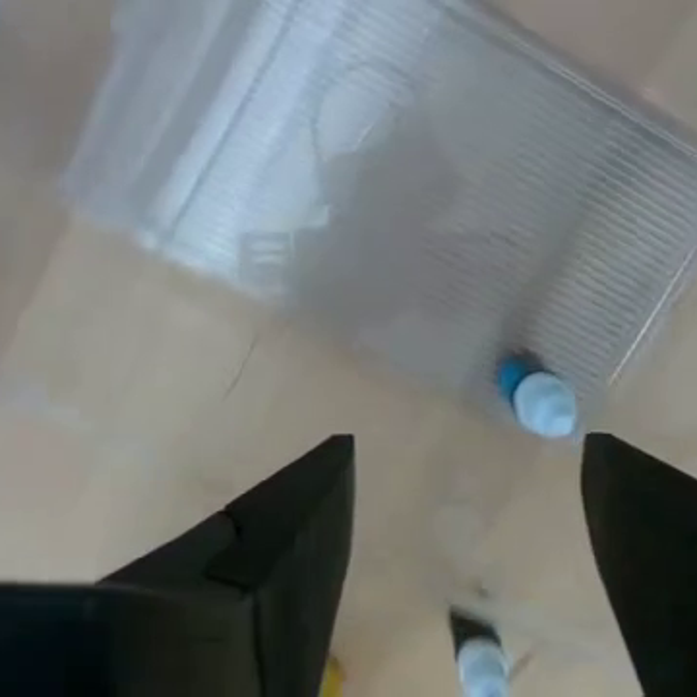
**Question:** How far are the gripper fingertips from the white cap at column 546, row 405 (inches)? Roughly is fine.
**Answer:** 4 in from the fingertips.

